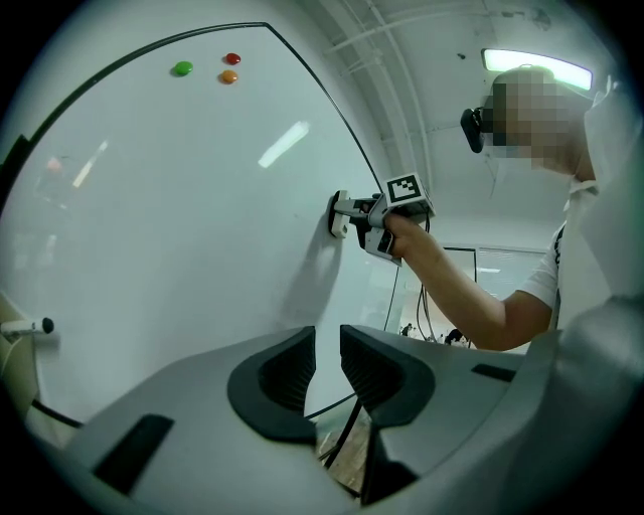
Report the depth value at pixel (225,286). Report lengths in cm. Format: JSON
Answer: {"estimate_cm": 18.7}
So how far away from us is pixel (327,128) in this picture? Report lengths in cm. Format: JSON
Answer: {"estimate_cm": 34.0}
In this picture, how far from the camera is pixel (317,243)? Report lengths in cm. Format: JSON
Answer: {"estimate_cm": 32.7}
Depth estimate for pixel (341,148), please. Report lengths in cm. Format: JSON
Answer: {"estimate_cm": 39.0}
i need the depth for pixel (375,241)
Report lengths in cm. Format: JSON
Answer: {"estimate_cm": 26.4}
